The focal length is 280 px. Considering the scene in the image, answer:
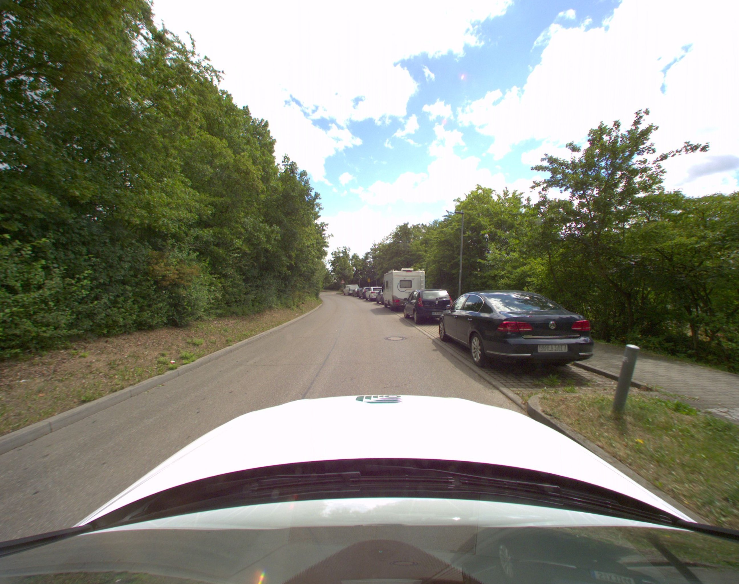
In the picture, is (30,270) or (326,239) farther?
(326,239)

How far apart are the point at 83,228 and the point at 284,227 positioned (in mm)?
7601

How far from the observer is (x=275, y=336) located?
9640 mm

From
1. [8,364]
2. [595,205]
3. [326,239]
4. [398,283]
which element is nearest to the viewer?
[8,364]

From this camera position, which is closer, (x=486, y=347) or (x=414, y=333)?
(x=486, y=347)

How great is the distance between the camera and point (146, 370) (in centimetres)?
482

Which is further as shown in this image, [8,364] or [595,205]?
[595,205]

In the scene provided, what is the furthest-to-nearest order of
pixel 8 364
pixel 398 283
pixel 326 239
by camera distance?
1. pixel 326 239
2. pixel 398 283
3. pixel 8 364

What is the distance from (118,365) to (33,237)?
95.0 inches

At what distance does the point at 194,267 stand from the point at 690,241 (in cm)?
1191

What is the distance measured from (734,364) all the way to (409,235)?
40035 mm

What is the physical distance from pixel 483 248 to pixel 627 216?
37.0 feet

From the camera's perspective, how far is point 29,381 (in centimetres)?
374

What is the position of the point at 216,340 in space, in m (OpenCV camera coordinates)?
(-4.23, 1.32, 7.41)

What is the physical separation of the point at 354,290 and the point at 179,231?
140 ft

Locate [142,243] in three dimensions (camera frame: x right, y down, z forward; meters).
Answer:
(-5.90, -1.18, 7.04)

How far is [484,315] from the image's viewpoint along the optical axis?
5230 mm

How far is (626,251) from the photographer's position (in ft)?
23.7

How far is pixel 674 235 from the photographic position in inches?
245

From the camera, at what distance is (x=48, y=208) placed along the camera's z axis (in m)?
4.29

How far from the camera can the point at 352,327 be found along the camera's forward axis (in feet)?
38.0

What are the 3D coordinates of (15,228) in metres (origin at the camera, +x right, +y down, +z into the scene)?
(-5.48, -0.93, 4.22)

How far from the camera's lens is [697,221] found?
636 cm
